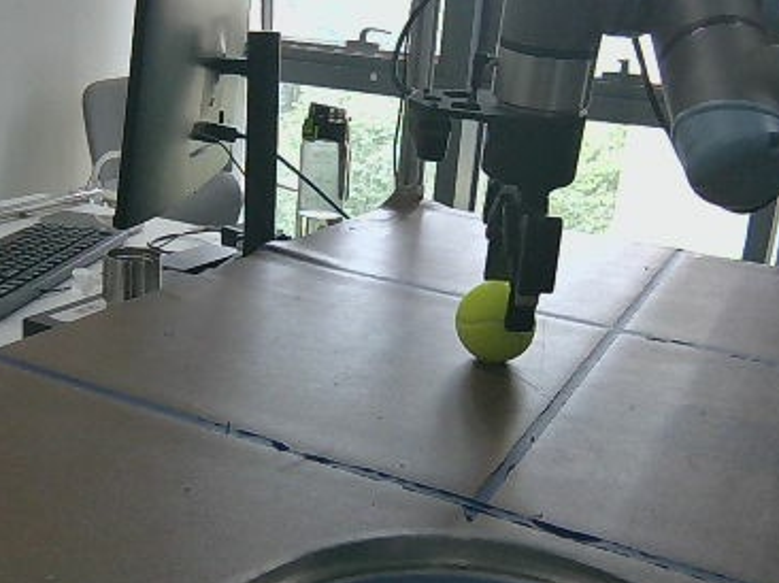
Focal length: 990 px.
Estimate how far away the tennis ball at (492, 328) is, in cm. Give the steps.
Real size ≈ 6.5 cm
Endpoints: (472, 287), (507, 358)
Size in the image = √((507 - 472)² + (358 - 287)²) = 79 px
Distance = focal length · real size / size in the image = 990 · 6.5 / 79 = 81.5 cm
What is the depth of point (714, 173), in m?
0.636
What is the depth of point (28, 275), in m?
1.218
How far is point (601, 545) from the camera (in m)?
0.562
